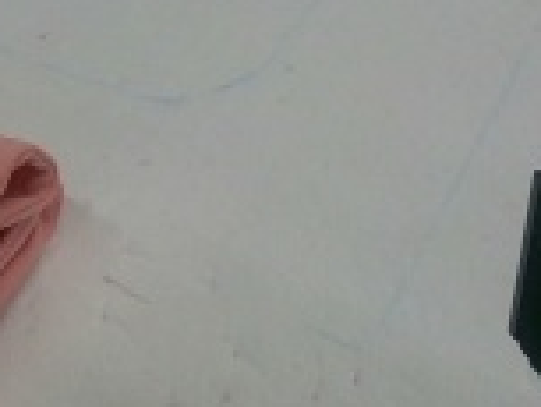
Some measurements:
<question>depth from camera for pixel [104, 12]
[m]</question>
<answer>0.276</answer>
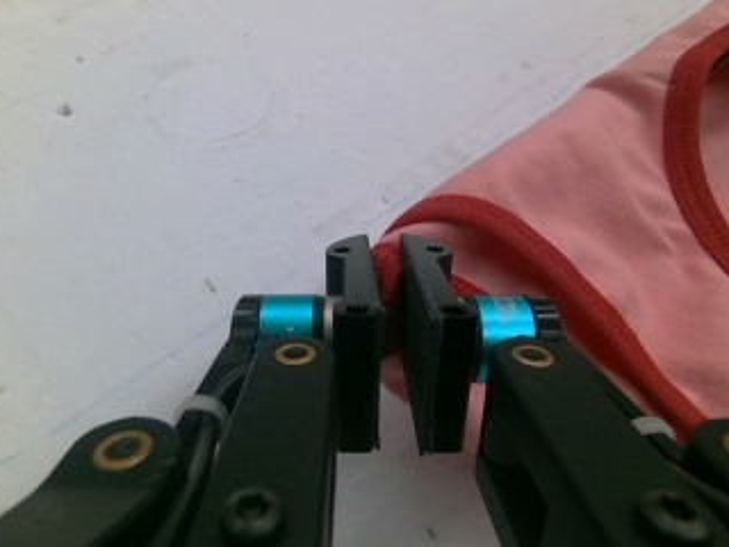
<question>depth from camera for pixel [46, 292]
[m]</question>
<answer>0.136</answer>
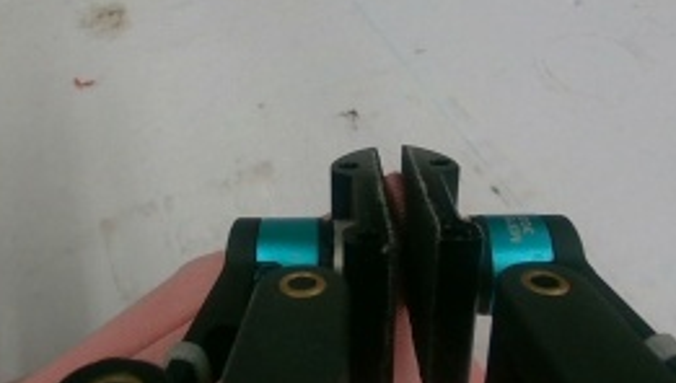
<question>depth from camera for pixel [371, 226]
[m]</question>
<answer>0.087</answer>
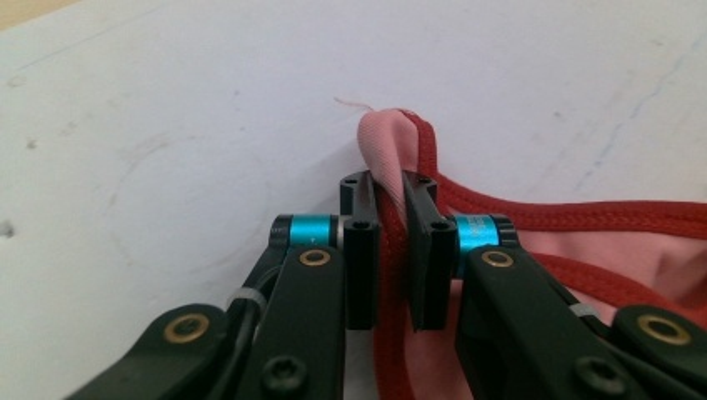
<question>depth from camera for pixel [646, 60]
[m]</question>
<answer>0.166</answer>
